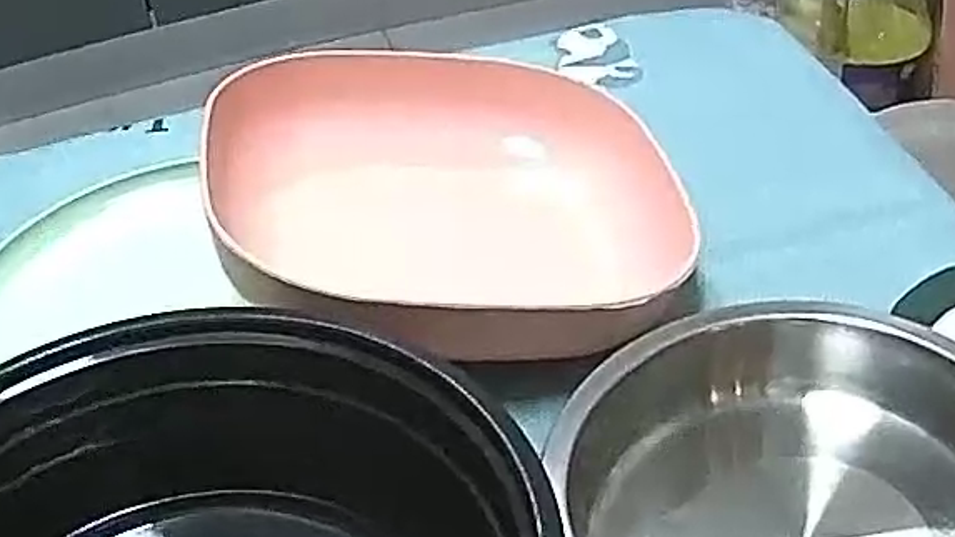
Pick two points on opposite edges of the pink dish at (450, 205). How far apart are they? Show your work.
Actual size: about 13.5 cm
Edge pixels: (204, 192), (695, 221)
Apparent size = sqrt((695 - 204)^2 + (221 - 192)^2) = 492 px
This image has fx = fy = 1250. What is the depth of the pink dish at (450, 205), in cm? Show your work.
Distance from the camera = focal length * actual size / apparent size = 1250 * 13.5 / 492 = 34.3 cm
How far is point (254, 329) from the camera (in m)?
0.284
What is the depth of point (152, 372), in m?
0.287
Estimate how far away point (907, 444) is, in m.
0.272
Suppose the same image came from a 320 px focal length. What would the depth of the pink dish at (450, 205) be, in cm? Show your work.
Distance from the camera = focal length * actual size / apparent size = 320 * 13.5 / 492 = 8.8 cm
